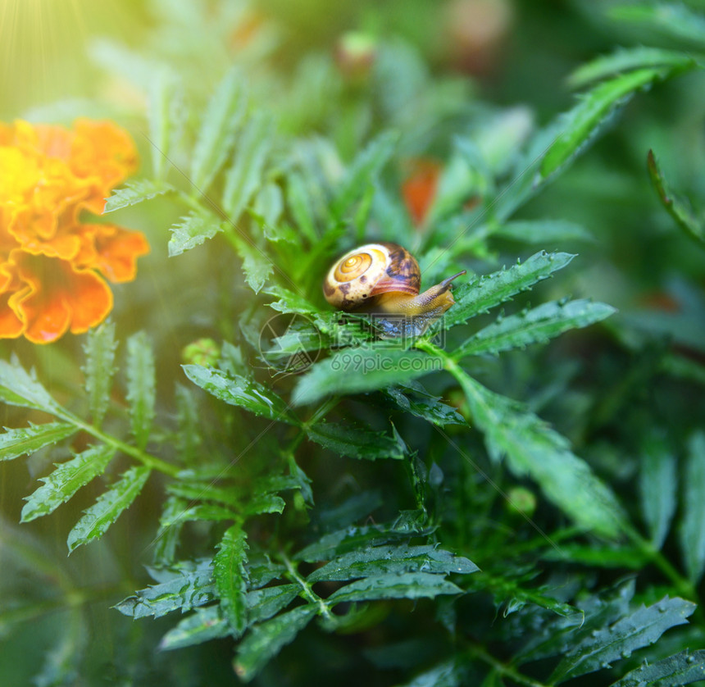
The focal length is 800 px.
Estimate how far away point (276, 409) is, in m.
0.15
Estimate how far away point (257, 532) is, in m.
0.17
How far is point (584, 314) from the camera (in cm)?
14.2
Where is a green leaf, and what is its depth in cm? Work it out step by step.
Pixel: (542, 458)
Edges: (453, 373), (622, 530)
Size in pixels = √((622 - 453)² + (530 - 373)²) = 231 px
True size ≈ 3.9 cm
Distance from the camera = focal length · true size / size in pixels = 800 · 3.9 / 231 = 13.5 cm
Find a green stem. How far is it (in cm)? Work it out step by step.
Pixel: (120, 445)
Edges: (55, 412), (178, 473)
Size in pixels = √((178 - 55)² + (473 - 412)²) = 137 px
True size ≈ 2.8 cm
Distance from the camera = focal length · true size / size in pixels = 800 · 2.8 / 137 = 16.4 cm
